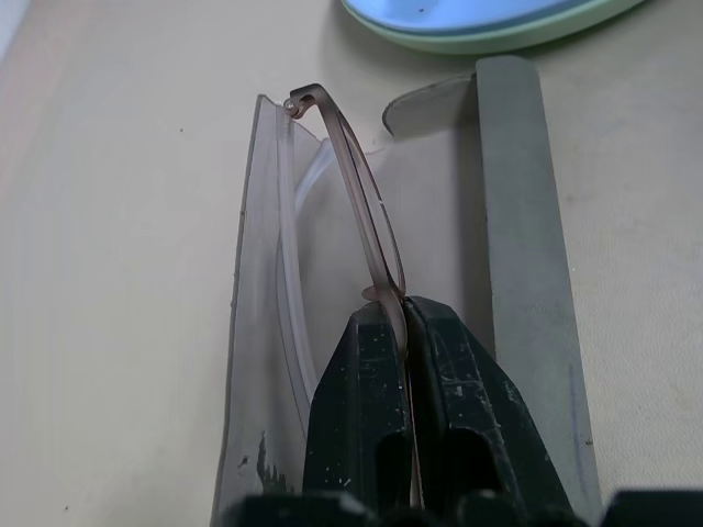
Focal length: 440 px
farther target (the spot at pixel (555, 323), the spot at pixel (587, 178)) - The spot at pixel (587, 178).
camera range to the case located at (527, 219) - 4.6 inches.
further back: the spot at pixel (462, 400) or the spot at pixel (513, 279) - The spot at pixel (513, 279).
the spot at pixel (690, 237) vs the spot at pixel (399, 124) farther - The spot at pixel (399, 124).
measured depth of the spot at pixel (145, 458) - 6.7 inches.
d(the case located at (527, 219), the spot at pixel (555, 323)) - 1.2 inches.
